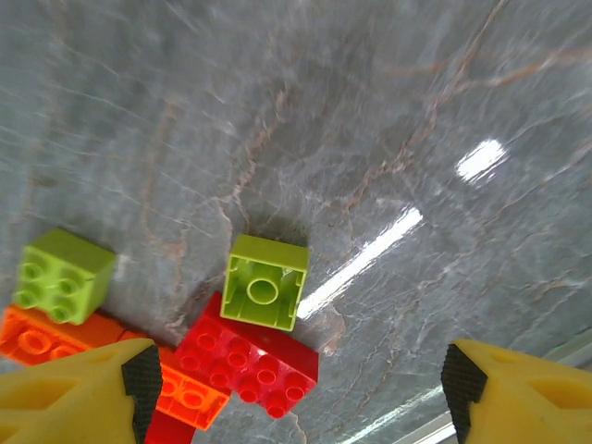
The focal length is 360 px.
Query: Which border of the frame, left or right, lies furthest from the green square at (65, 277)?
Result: Right
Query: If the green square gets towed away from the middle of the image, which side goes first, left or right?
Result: Left
